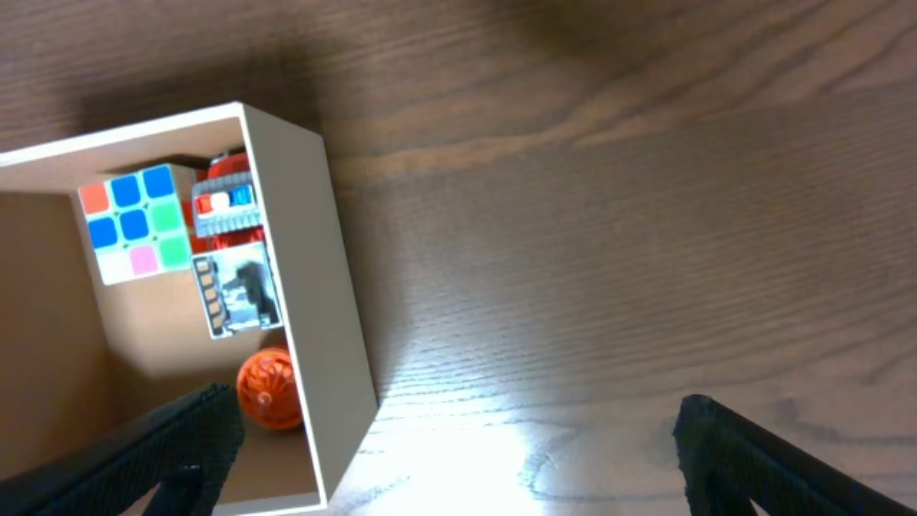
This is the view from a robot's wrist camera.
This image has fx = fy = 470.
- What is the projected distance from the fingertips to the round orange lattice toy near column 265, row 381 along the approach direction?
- Roughly 15 cm ahead of the tips.
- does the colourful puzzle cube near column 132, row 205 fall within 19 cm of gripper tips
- no
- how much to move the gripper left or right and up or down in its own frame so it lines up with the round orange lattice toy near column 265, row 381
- The gripper should go 11 cm left and 11 cm down.
